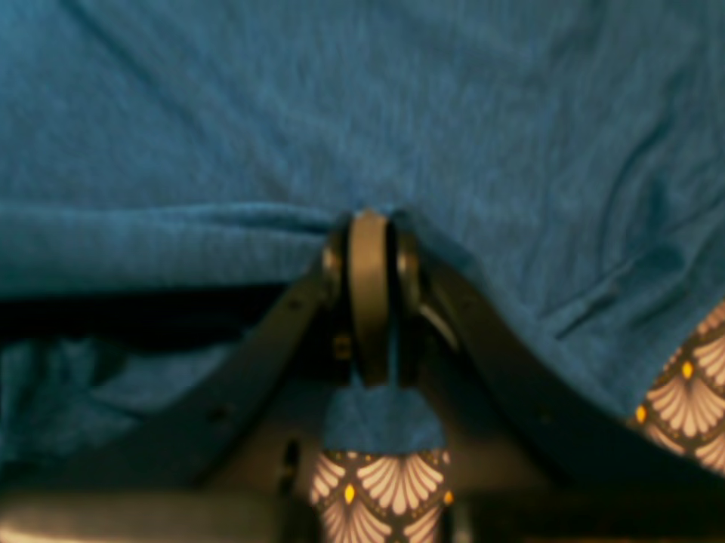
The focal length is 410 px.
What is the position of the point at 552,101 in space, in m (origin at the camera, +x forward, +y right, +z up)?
(0.171, 0.081, 0.072)

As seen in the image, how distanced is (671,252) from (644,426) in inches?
2.81

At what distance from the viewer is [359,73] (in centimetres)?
17.6

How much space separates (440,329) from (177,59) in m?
0.168

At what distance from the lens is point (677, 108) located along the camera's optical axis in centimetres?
17.1

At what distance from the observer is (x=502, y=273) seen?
160 mm

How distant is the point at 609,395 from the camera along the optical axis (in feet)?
0.500

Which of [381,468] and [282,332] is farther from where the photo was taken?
[381,468]

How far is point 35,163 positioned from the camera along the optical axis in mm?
173

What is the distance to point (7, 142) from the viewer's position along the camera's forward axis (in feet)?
0.570

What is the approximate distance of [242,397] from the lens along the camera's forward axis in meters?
0.061

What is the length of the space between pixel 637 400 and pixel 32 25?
29.0 cm

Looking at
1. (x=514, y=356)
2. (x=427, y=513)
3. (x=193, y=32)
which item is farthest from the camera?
(x=193, y=32)

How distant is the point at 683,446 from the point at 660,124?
0.135 metres

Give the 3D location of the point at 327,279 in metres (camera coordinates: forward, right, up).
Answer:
(0.092, -0.008, -0.002)

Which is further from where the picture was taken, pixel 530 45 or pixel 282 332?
pixel 530 45

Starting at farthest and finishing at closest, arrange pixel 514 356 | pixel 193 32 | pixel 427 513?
pixel 193 32, pixel 427 513, pixel 514 356

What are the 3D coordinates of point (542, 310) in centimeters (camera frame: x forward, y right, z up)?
(15.8, 7.1, -1.5)

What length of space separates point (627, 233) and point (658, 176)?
0.096ft

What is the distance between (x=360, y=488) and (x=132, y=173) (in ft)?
0.503

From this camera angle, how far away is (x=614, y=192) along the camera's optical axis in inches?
6.52

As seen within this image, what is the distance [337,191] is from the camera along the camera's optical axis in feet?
0.555

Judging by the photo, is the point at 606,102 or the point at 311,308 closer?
the point at 311,308
